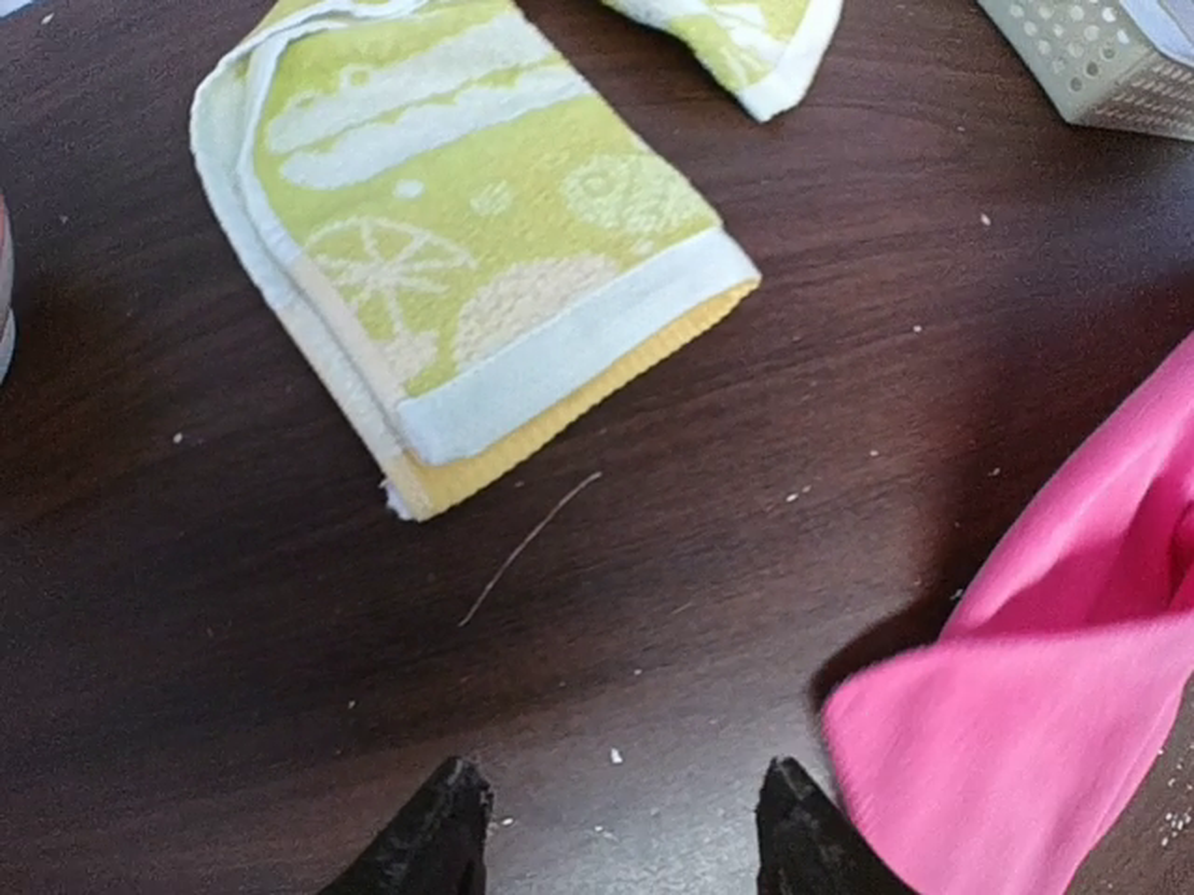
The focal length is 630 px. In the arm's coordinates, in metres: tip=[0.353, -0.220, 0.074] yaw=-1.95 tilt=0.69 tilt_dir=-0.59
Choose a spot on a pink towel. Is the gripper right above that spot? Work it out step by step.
Pink towel: pixel (989, 750)
Going straight down, the gripper lands at: (575, 727)
Error right in the picture ≈ 0.126 m
Error up in the picture ≈ -0.017 m
Picture right, in the arm's axes = (cos(yaw), sin(yaw)) = (cos(-1.95), sin(-1.95)) = (-0.370, -0.929)
Picture up, in the arm's axes = (-sin(yaw), cos(yaw)) = (0.929, -0.370)
Move = error right · picture right + error up · picture up = 0.126 · (-0.370, -0.929) + (-0.017) · (0.929, -0.370) = (-0.062, -0.111) m
Goal = tip + move = (0.353, -0.220) + (-0.062, -0.111) = (0.291, -0.331) m
Length of the move = √((-0.062)² + (-0.111)²) = 0.127 m
Lined up (within 0.02 m)? 0.127 ≥ 0.02, so no
